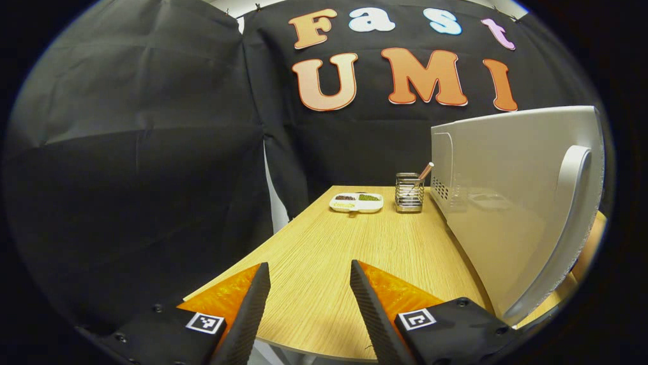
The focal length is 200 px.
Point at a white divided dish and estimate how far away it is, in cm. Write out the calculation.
Position in the image: (355, 205)
Edges: (330, 201), (383, 203)
Apparent span = √((383 − 330)² + (203 − 201)²) = 53 px
Physical span ≈ 16.7 cm
Distance from the camera = focal length × physical span / apparent span = 200 × 16.7 / 53 = 63.0 cm
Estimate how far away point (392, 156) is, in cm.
84.5
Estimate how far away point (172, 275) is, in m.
0.525
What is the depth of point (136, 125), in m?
0.439
